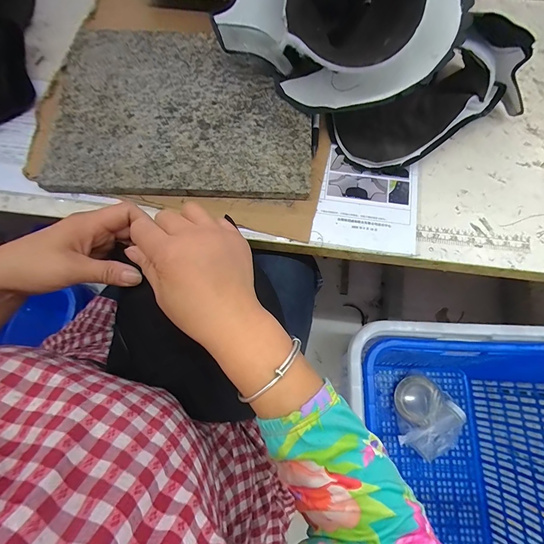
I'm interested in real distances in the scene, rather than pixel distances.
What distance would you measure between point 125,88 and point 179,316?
0.46 m

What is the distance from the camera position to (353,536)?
0.22 metres

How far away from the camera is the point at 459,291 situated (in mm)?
1154

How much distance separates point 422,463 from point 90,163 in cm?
122.0

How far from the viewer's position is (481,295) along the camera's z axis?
114.8 centimetres

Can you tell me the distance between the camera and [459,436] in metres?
1.05

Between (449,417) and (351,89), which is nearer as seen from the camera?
(351,89)

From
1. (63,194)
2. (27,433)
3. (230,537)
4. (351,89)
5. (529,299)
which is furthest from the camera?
(529,299)

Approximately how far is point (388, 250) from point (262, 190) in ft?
0.66

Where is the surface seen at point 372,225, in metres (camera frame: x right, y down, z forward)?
(0.149, -0.069, 0.474)

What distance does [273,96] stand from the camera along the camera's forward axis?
508mm

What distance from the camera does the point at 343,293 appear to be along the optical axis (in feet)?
3.95

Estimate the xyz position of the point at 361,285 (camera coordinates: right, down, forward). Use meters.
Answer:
(0.340, 0.052, 1.207)

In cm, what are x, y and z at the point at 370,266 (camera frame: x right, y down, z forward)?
(37.2, -2.0, 121.0)

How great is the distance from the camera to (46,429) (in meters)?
0.20

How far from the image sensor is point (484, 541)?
0.96 metres

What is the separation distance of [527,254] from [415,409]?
70.9 centimetres

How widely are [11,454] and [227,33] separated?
1.719 feet

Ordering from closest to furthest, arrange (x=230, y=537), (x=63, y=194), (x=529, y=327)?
(x=230, y=537)
(x=63, y=194)
(x=529, y=327)

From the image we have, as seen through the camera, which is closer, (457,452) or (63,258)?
(63,258)

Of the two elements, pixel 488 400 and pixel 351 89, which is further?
pixel 488 400

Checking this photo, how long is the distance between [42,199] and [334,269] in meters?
0.95

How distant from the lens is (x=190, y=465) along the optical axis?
229 millimetres
